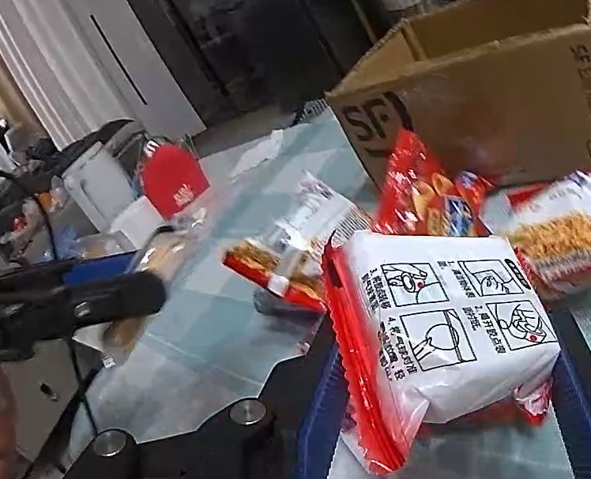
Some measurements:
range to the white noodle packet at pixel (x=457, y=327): 4 inches
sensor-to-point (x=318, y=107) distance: 94 inches
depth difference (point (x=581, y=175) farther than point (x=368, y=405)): 5 inches
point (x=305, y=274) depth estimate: 11 inches
